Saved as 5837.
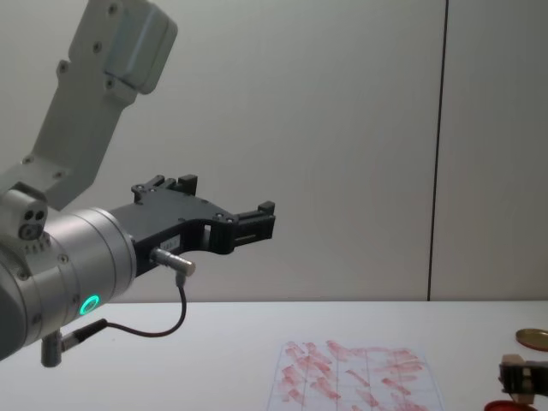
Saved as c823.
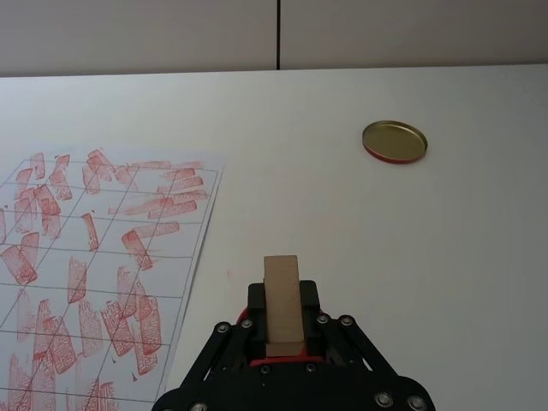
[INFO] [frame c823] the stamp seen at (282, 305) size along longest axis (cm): 5
